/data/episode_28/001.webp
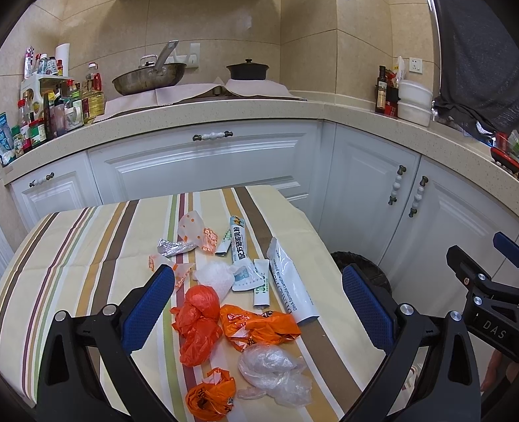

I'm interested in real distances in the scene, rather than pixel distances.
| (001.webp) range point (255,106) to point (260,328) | 56 cm |
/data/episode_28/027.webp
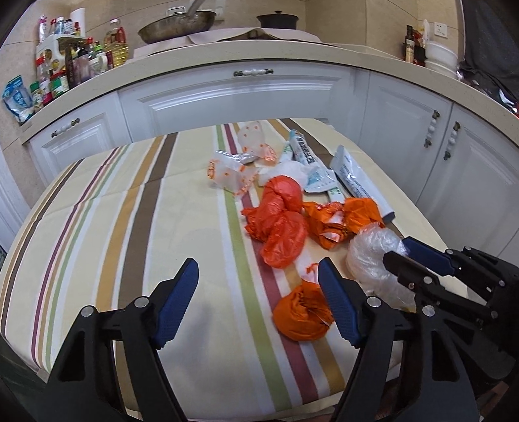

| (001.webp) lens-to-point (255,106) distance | 54 cm |
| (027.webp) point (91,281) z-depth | 16 cm |
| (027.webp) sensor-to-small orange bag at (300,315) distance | 11 cm |
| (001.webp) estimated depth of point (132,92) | 54 cm |
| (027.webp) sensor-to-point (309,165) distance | 26 cm |
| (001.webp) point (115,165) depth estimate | 47 cm |
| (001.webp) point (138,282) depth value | 25 cm |
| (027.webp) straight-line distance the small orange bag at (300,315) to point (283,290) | 5 cm |
